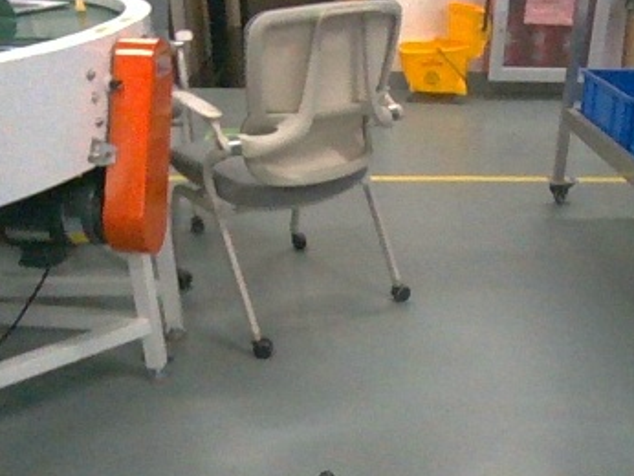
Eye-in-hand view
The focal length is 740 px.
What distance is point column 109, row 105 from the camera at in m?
Looks like 1.58 m.

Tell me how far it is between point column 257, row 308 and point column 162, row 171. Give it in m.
approx 0.70 m

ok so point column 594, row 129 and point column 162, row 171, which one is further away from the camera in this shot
Farther: point column 594, row 129

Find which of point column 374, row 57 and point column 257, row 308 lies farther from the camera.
Point column 257, row 308 sits farther back.

